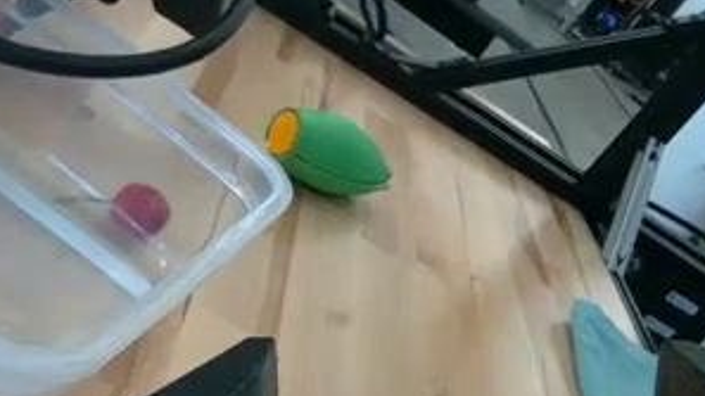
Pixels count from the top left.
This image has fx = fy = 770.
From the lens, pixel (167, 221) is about 14.9 in away.
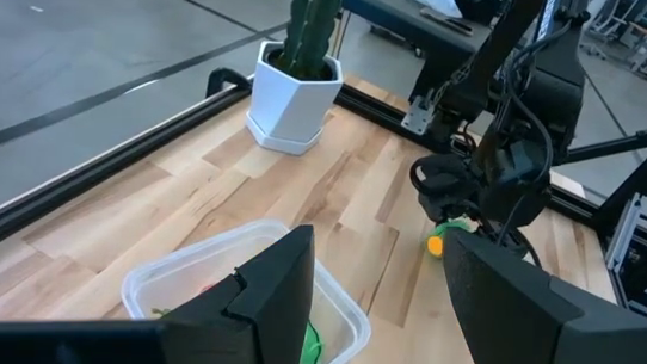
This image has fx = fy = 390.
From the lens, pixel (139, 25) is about 109.5 in away.
